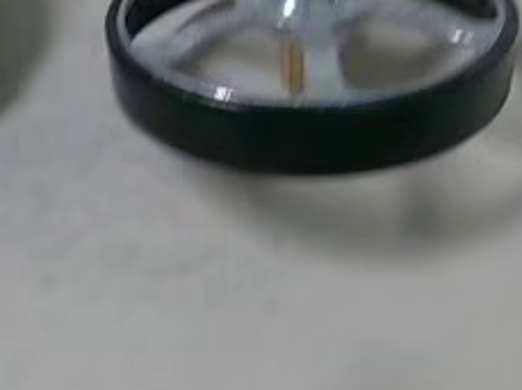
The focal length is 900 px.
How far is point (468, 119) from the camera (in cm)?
16.2
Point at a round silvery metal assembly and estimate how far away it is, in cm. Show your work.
Position in the image: (288, 51)
Opposite edges: (110, 50), (514, 50)
Apparent size = 514 - 110 = 404 px
Real size ≈ 7.7 cm
Depth = focal length · real size / apparent size = 900 · 7.7 / 404 = 17.2 cm
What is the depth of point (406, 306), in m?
0.171
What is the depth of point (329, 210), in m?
0.186
